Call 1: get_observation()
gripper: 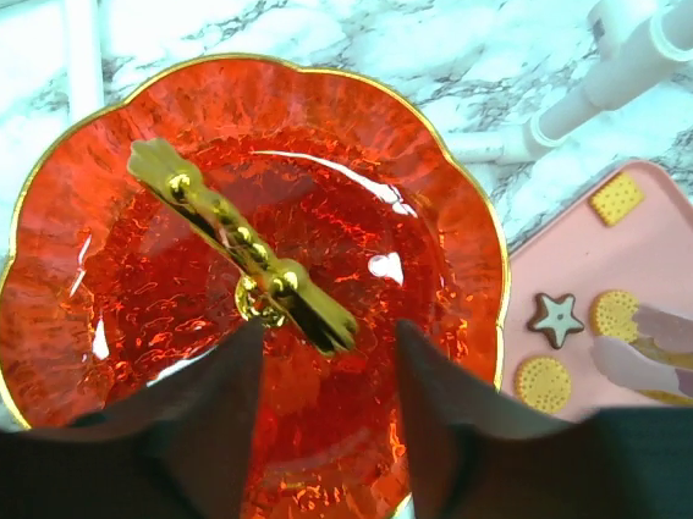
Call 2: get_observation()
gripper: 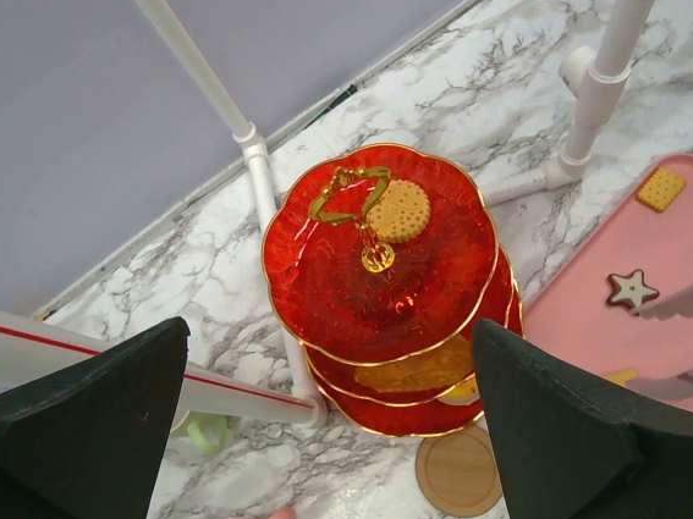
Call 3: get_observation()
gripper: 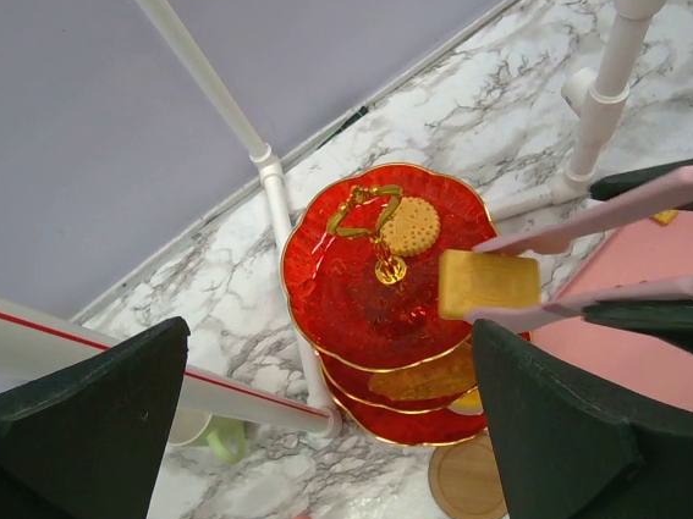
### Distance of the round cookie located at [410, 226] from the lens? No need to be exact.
I'd say 36 cm.

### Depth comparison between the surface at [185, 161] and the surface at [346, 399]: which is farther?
The surface at [185, 161], it's more distant.

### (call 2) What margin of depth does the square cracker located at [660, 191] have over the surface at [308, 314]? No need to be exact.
I'd say 20 cm.

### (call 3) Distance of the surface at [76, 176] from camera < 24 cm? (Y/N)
N

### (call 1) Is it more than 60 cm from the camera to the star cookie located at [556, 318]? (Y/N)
N

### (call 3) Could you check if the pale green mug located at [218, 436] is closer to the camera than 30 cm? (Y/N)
N

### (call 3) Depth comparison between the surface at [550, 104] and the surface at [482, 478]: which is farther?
Farther: the surface at [550, 104]

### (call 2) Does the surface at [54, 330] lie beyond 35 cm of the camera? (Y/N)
N

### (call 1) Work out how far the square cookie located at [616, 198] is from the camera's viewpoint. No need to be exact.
Estimated at 43 cm.

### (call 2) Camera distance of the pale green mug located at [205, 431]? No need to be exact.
That's 49 cm.

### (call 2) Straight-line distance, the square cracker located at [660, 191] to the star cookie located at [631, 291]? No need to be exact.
Around 12 cm.

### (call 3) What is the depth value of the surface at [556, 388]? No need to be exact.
It's about 9 cm away.

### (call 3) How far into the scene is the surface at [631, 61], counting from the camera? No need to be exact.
The camera is 39 cm from the surface at [631, 61].

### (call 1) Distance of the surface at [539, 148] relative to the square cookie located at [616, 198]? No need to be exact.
Just about 10 cm.

